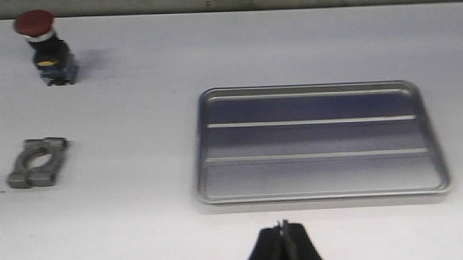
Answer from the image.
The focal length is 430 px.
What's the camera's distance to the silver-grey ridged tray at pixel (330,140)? 42.8 cm
